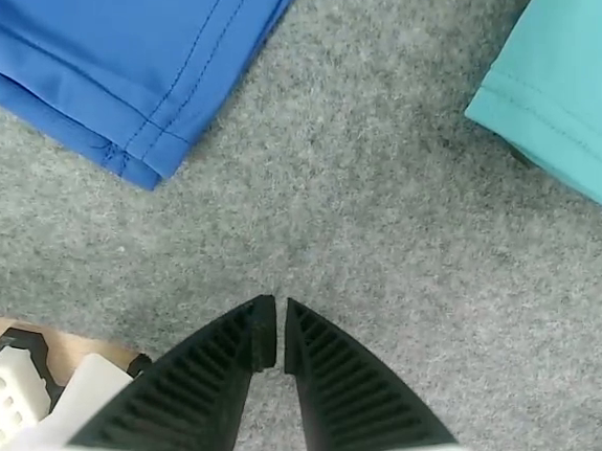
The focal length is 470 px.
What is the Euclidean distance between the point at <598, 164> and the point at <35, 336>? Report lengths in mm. 231 millimeters
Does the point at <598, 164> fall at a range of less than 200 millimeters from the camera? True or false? true
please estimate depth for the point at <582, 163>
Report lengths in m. 0.16 meters
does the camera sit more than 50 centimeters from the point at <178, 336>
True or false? false
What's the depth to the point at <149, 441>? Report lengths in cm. 8 centimeters
